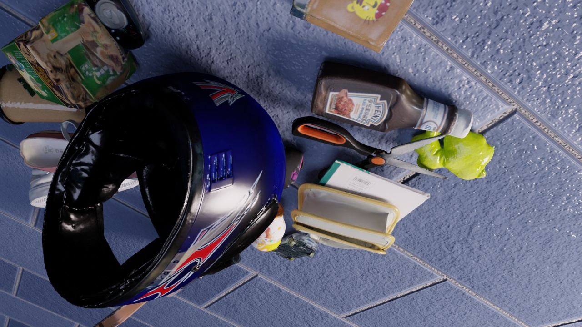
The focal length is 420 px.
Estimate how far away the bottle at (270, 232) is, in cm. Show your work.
Opposite edges: (282, 207), (255, 248)
Physical size across the line of sight ≈ 9.1 cm
Size in pixels = √((282 − 255)² + (248 − 207)²) = 49 px
Distance from the camera = focal length × physical size / size in pixels = 420 × 9.1 / 49 = 78.0 cm
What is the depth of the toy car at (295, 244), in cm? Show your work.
Opposite edges: (273, 250), (316, 250)
Physical size across the line of sight ≈ 8.4 cm
Size in pixels = 316 − 273 = 43 px
Distance from the camera = focal length × physical size / size in pixels = 420 × 8.4 / 43 = 82.0 cm
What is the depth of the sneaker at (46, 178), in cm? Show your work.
Opposite edges: (31, 177), (137, 185)
Physical size across the line of sight ≈ 19.2 cm
Size in pixels = √((137 − 31)² + (185 − 177)²) = 106 px
Distance from the camera = focal length × physical size / size in pixels = 420 × 19.2 / 106 = 76.1 cm
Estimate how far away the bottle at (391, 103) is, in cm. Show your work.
Opposite edges: (315, 85), (471, 125)
Physical size across the line of sight ≈ 20.3 cm
Size in pixels = √((471 − 315)² + (125 − 85)²) = 161 px
Distance from the camera = focal length × physical size / size in pixels = 420 × 20.3 / 161 = 53.0 cm
